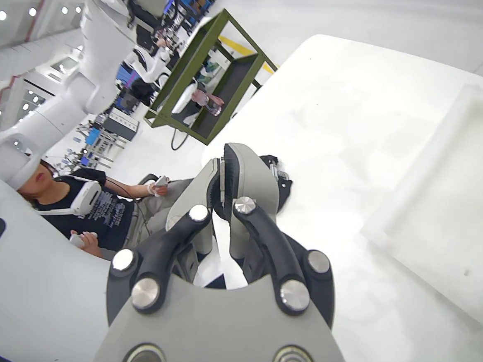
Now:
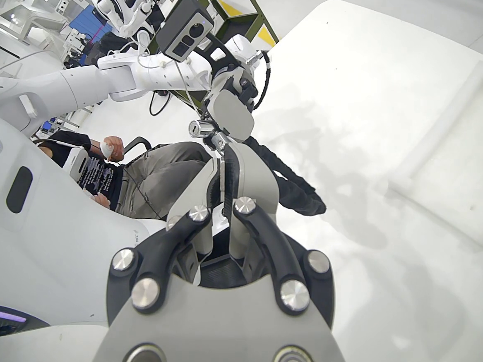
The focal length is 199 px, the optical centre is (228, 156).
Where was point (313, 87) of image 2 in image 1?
[296, 124]
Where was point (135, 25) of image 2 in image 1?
[156, 72]
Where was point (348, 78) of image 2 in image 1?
[329, 113]
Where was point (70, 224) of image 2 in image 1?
[36, 270]
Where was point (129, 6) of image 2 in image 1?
[152, 55]
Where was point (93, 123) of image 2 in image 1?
[125, 158]
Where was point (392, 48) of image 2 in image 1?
[373, 78]
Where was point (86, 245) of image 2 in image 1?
[50, 290]
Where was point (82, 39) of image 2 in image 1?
[118, 84]
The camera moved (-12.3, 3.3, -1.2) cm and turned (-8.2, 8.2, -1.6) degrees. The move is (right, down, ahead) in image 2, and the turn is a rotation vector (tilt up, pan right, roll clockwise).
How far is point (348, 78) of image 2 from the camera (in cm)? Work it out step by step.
Same point in image 1: (329, 113)
Lens distortion: too large to triangulate
Depth by eye ≈ 46.6 cm
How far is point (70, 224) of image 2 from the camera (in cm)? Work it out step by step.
Same point in image 1: (36, 270)
Lens distortion: too large to triangulate
Depth by eye ≈ 28.8 cm
